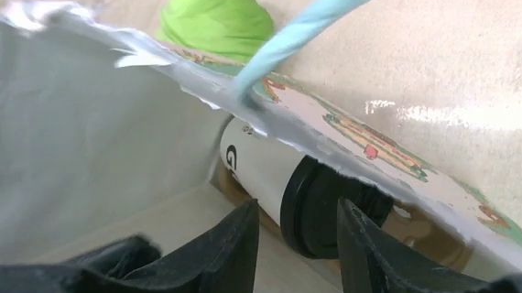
[INFO] fingertips → the green ball: 18 cm
